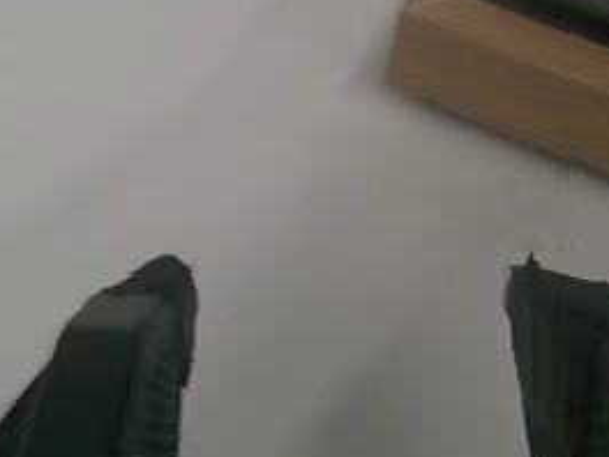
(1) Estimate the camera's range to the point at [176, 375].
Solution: 88 millimeters
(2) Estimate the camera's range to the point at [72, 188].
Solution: 163 millimeters
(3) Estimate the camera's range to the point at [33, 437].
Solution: 67 millimeters
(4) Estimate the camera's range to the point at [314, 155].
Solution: 171 millimeters
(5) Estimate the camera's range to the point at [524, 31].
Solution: 166 millimeters
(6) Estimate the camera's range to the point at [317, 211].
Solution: 163 millimeters
